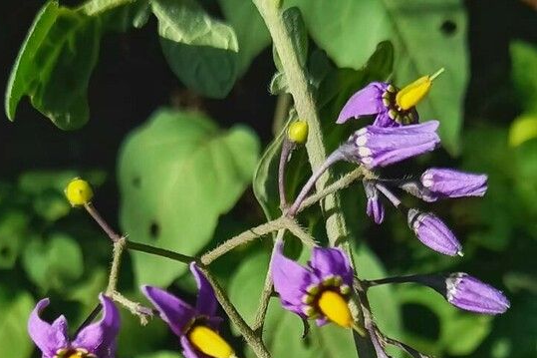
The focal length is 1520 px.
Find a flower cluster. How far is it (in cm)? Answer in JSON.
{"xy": [323, 269], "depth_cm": 14.6}
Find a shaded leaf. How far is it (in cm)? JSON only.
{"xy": [179, 185], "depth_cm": 21.7}
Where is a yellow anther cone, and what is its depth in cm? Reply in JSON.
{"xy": [211, 343], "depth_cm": 15.4}
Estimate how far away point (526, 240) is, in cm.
25.4
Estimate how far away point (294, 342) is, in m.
0.208
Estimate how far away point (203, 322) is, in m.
0.157
